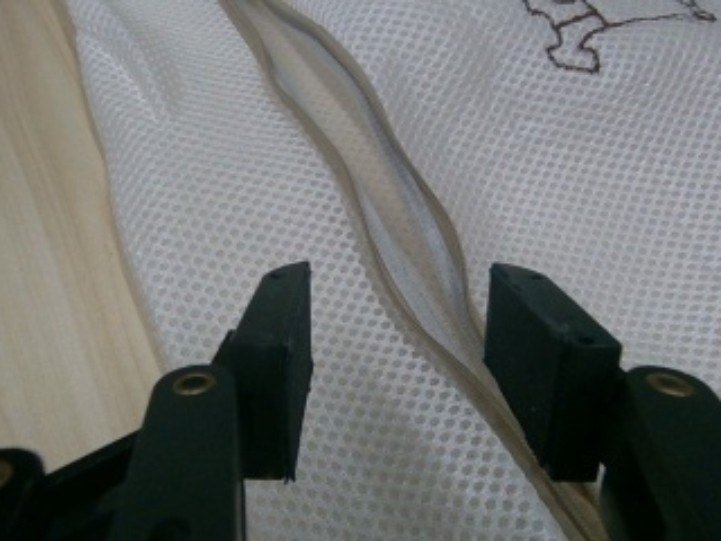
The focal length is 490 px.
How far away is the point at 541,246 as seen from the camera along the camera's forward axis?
0.17 m

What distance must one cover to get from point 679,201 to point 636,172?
17mm

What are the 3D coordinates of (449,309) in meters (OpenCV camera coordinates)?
(0.028, 0.012, 0.154)

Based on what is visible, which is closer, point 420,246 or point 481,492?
point 481,492

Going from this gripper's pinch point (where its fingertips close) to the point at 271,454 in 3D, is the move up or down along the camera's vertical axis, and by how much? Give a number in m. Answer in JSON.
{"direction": "down", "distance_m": 0.023}

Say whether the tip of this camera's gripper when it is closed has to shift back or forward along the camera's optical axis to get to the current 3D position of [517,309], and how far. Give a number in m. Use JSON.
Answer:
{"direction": "back", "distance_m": 0.027}

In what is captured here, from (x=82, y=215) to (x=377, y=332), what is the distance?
0.11m

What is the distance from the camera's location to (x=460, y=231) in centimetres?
16.5

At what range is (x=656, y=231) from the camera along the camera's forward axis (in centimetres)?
16.8

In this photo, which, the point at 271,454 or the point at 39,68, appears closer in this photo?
the point at 271,454

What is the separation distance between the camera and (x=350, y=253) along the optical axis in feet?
0.53

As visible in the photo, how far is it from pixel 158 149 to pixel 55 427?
0.316 feet

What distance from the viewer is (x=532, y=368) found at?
80 millimetres

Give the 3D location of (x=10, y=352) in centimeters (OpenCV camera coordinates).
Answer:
(-10.7, 2.5, 14.8)

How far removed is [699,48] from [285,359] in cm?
20.3

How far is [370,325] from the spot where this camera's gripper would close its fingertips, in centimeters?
4.0

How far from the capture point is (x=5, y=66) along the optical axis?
19.9 cm

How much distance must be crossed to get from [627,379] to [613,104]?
0.15m

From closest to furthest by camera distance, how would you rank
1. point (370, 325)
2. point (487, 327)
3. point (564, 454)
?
point (564, 454)
point (487, 327)
point (370, 325)

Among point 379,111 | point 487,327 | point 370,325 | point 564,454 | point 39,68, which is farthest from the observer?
point 39,68

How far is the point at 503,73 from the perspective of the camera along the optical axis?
0.18 metres

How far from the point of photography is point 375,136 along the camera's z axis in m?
0.18

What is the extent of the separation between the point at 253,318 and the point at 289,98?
0.438 feet

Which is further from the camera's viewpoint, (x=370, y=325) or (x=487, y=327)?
(x=370, y=325)

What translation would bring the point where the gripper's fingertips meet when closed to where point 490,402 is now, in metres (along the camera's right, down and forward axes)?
(0.029, 0.031, 0.028)

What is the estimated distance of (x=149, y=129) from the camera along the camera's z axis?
0.18 m

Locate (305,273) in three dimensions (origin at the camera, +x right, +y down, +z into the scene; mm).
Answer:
(-11, 1, 100)
